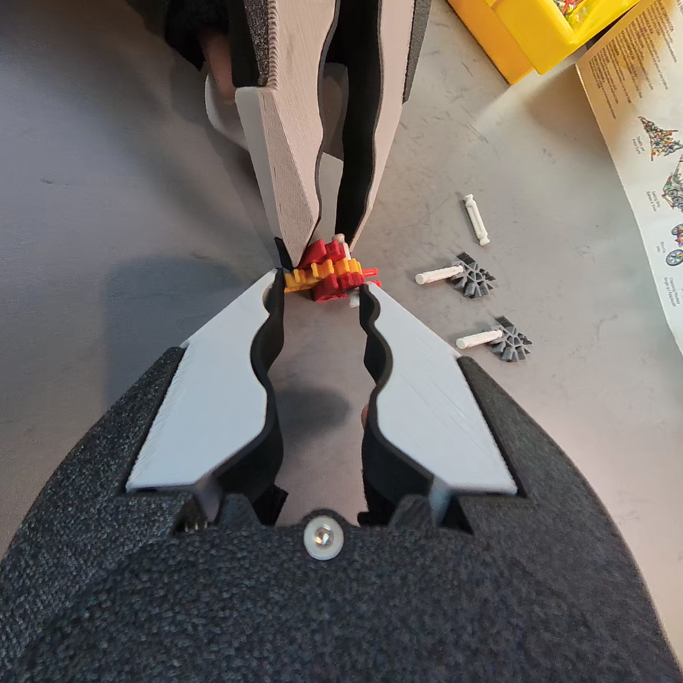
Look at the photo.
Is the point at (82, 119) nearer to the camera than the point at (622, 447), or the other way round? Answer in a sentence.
Of the point at (622, 447) and the point at (82, 119), the camera is closer to the point at (82, 119).
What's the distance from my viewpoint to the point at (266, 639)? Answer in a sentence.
The z-distance from the camera to the point at (266, 639) is 4.5 centimetres.
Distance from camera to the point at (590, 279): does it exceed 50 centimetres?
no
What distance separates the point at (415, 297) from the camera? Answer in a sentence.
From the viewpoint of this photo, the point at (415, 297) is 19.1 centimetres away.
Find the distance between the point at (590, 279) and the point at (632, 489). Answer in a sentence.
The point at (632, 489) lies at a distance from the point at (590, 279) of about 15.3 centimetres.
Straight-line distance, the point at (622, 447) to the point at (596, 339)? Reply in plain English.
Straight-line distance, the point at (622, 447) to the point at (596, 339): 7.6 centimetres.
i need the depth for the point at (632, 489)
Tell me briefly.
The scene depth at the point at (632, 489) is 25.6 centimetres.
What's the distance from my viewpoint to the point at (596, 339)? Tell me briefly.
The depth of the point at (596, 339) is 27.1 centimetres.
